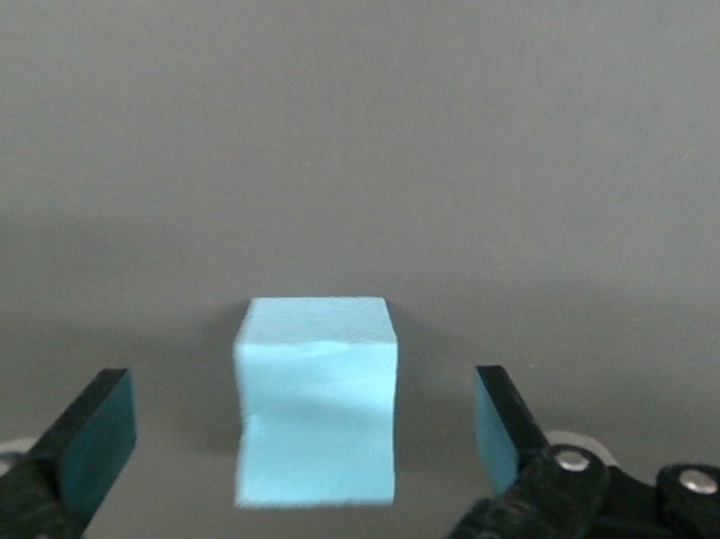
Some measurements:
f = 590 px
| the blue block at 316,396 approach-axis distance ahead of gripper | 0.055 metres |
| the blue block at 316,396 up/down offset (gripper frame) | down by 0.023 metres |
